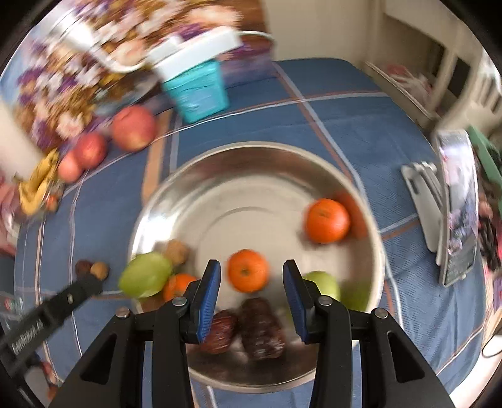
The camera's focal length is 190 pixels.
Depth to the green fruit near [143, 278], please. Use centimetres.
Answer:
13.9 cm
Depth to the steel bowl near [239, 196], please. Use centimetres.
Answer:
20.2 cm
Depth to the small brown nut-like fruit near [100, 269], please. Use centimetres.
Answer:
18.5 cm
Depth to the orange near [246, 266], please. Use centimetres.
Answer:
14.7 cm
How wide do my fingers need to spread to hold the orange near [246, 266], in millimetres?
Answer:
33 mm
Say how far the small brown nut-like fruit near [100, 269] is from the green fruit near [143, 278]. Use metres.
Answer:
0.114 m
